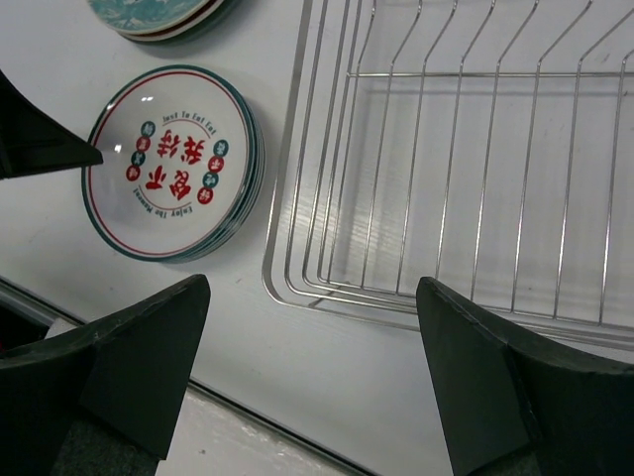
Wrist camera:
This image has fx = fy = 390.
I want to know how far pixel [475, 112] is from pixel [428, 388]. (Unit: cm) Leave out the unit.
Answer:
24
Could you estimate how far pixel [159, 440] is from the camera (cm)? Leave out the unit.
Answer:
11
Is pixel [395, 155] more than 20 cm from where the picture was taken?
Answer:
Yes.
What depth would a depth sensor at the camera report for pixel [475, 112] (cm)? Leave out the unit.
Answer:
34
